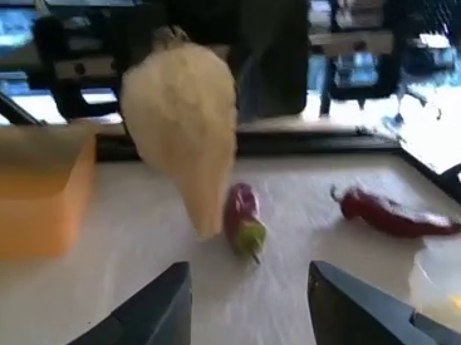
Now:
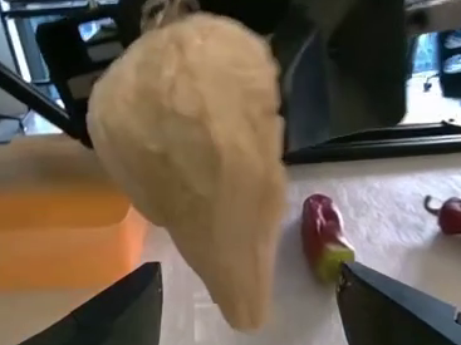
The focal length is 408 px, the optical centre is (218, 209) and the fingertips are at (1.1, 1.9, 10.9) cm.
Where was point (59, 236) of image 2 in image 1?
[0, 206]
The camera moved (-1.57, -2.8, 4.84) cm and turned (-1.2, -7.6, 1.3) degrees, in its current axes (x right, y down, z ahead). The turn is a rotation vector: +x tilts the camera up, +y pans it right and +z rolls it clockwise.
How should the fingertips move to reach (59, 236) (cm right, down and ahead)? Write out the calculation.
In image 1: (0, 206)
Lens distortion: small
Without the rotation = (0, 206) rotated by (1.2, 7.6, -1.3) degrees = (65, 202)
Parallax in y = 202 - 236 = -34 px
Pixels from centre = 202 - 209 = -7 px
Depth = (focal length × move down - pixels from centre × move ahead) / parallax = (408 × (-2.8) - (-7) × 4.84) / (-34) = (-1142.4 - (-33.88)) / (-34) = -1108.52 / (-34) = 32.6 cm
Right of the camera = (x - centre x) × depth / focal length = (59 - 218) × 32.6 / 408 = -12.7 cm
Down from the camera = (y - centre y) × depth / focal length = (236 - 209) × 32.6 / 408 = 2.2 cm
Offset = (right, down, depth) - fingertips = (-12.7, 2.2, 32.6) - (1.1, 1.9, 10.9) = (-13.8, 0.3, 21.7) cm
Between the fingers? no
